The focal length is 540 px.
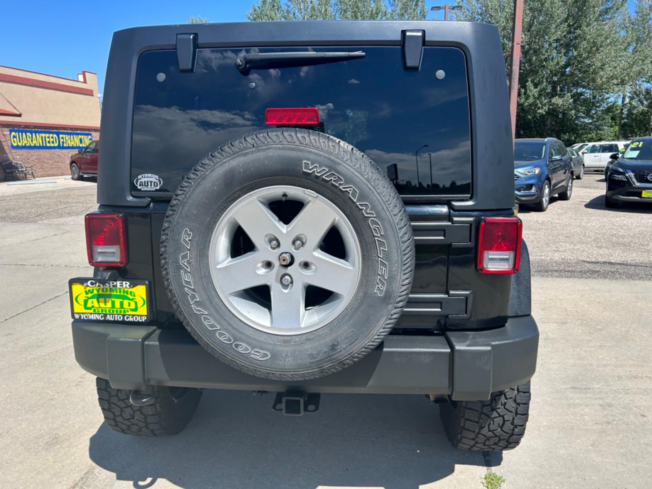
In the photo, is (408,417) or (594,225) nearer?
(408,417)

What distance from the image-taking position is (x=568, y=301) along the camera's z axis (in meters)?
5.58

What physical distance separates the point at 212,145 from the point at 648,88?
38295 mm

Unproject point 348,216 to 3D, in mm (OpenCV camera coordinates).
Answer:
(86, -105, 2027)

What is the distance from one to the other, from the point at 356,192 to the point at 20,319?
438 centimetres

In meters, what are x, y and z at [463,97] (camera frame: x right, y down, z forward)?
(0.59, -0.63, 2.29)

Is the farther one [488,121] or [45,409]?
[45,409]

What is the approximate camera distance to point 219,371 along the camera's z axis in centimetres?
231

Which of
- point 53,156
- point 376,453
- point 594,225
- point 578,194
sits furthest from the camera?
point 53,156

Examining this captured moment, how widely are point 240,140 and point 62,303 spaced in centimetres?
432

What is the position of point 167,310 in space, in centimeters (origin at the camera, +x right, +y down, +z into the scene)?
(-72, 30, 245)

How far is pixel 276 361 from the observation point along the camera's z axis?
208 cm

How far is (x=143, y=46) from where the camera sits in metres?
2.37

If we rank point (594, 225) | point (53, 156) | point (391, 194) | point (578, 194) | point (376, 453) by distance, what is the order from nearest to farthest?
point (391, 194) → point (376, 453) → point (594, 225) → point (578, 194) → point (53, 156)

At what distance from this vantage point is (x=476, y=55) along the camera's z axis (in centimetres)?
227

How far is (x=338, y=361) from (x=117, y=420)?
1.45 metres

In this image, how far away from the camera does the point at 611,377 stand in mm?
3820

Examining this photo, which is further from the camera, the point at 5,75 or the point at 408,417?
the point at 5,75

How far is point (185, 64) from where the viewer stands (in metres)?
2.33

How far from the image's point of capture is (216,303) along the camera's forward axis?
83.0 inches

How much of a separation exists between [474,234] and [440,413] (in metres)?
1.38

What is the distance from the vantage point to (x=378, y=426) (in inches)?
125

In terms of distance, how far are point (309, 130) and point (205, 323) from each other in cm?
86
